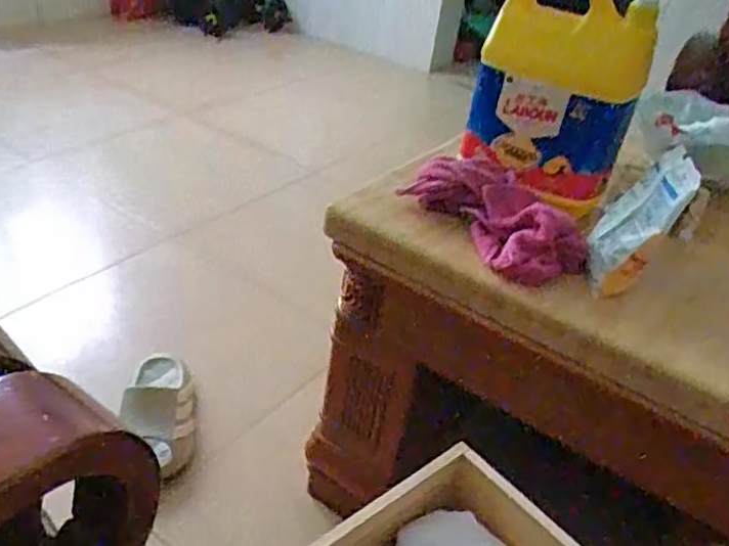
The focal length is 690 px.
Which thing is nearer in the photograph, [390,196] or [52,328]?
[390,196]

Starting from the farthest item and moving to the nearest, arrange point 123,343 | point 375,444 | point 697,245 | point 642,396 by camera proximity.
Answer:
point 123,343
point 375,444
point 697,245
point 642,396

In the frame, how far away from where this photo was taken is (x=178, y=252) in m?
1.91

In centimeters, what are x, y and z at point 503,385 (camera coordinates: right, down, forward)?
(17.4, 14.2, 87.5)

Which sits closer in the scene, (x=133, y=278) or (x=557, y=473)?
(x=557, y=473)

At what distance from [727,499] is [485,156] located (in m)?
0.50

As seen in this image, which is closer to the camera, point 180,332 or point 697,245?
point 697,245

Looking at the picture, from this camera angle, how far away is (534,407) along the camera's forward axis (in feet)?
2.82

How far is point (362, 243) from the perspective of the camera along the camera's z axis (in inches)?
37.91

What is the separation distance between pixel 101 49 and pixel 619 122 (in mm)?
1969

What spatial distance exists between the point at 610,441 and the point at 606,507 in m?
0.09

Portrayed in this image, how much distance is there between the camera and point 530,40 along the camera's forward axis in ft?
3.05

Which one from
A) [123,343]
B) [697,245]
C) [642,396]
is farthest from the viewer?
[123,343]

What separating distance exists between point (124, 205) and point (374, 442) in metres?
1.49

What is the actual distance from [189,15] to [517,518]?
2148mm

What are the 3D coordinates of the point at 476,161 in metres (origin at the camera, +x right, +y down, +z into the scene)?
(0.150, -0.150, 0.930)

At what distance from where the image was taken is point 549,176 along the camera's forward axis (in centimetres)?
92.1

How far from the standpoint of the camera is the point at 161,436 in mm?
1277

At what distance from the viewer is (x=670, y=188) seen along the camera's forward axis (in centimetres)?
78.5

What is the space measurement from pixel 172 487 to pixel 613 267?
36.28 inches

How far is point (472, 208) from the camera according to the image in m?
0.90

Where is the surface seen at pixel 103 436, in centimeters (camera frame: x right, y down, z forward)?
(-21.6, 13.6, 56.3)

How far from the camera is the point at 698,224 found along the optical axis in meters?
0.99
